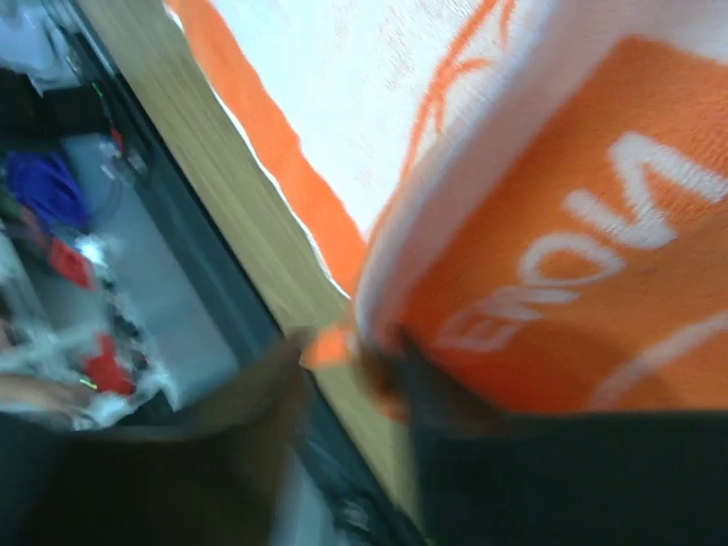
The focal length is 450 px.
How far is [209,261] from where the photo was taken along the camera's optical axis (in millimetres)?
463

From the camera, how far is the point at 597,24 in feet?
0.444

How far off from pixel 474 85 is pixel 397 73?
4.5cm

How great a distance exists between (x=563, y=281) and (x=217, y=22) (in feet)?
0.916

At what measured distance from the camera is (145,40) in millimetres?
395

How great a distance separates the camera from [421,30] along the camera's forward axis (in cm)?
19.1

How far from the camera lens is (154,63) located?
1.304 ft

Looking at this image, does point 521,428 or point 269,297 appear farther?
point 269,297

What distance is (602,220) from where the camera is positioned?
0.480 feet

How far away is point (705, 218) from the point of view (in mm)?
133

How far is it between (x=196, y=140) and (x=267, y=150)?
117mm

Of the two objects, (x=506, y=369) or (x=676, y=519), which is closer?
(x=676, y=519)

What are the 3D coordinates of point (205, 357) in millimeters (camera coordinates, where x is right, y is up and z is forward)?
(-213, -108, 592)

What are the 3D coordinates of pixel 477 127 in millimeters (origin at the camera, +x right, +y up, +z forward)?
(38, 51, 154)

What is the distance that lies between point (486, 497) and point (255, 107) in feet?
1.018

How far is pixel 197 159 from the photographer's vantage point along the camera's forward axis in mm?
404
